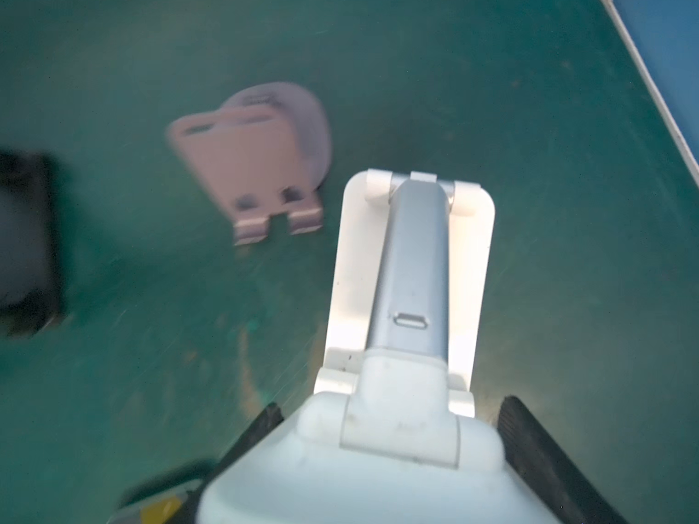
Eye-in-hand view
Pixel (14, 361) appears at a camera distance of 23cm.
Taking depth into account, pixel (641, 6) and pixel (179, 31) are 33cm apart.
In camera coordinates, pixel (510, 86) has a depth of 21cm.
Between pixel (458, 431) and pixel (684, 201), the object deeper in the scene is pixel (684, 201).
Pixel (31, 307) and pixel (458, 431) sit about 28cm from each other.
